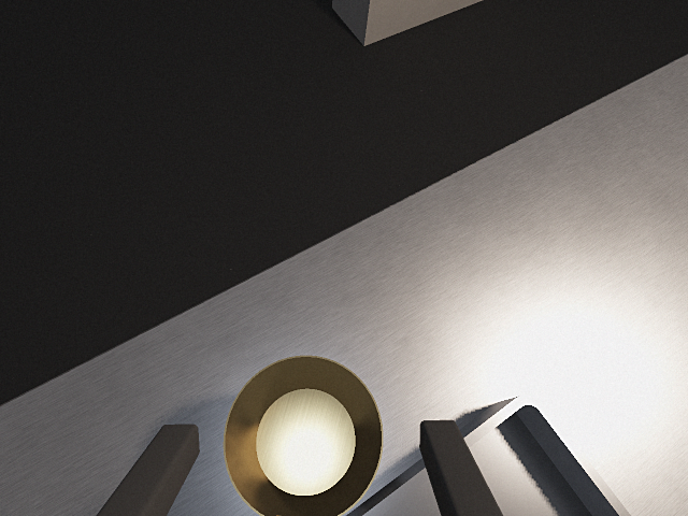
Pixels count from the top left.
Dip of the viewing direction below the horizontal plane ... 66 deg
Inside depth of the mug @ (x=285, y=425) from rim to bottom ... 4.1 in
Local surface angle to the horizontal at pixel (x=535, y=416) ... 89 deg
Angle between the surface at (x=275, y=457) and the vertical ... 90 deg
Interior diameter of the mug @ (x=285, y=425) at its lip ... 3.8 in
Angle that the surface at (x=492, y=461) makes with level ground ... 0 deg
